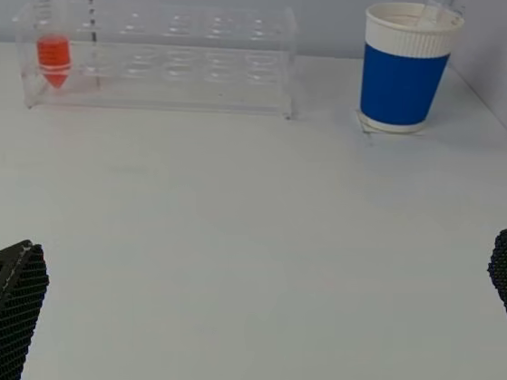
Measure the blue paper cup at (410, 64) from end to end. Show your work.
Physical size ≈ 11.0 cm
Edge pixels: (406, 132), (415, 2)
Size in pixels = √((415 - 406)² + (132 - 2)²) = 130 px
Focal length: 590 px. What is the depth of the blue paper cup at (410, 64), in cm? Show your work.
Distance from the camera = focal length · physical size / size in pixels = 590 · 11.0 / 130 = 49.9 cm
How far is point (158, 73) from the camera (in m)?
0.575
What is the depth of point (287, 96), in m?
0.536
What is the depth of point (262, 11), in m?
0.649
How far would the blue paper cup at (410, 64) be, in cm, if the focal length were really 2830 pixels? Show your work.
Distance from the camera = focal length · physical size / size in pixels = 2830 · 11.0 / 130 = 239.5 cm
